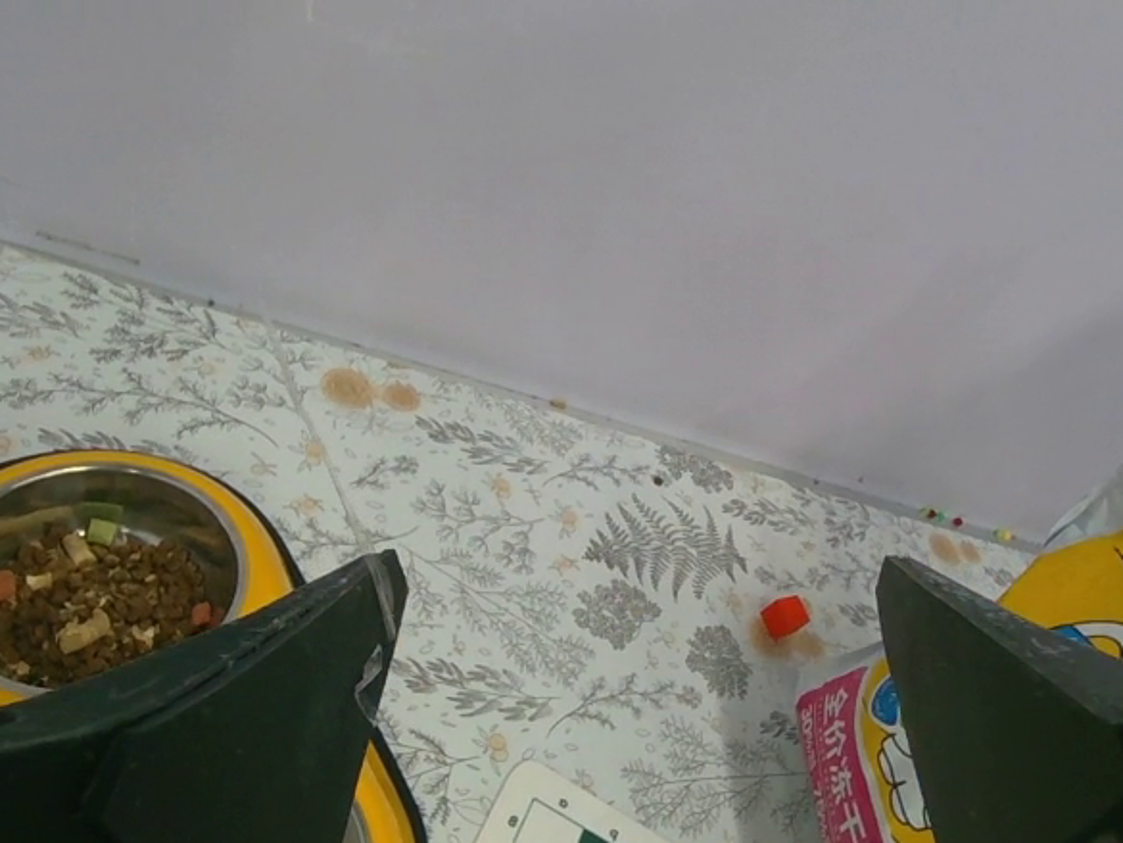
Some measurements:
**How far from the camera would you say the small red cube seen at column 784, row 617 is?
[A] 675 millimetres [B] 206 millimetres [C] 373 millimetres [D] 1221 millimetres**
A

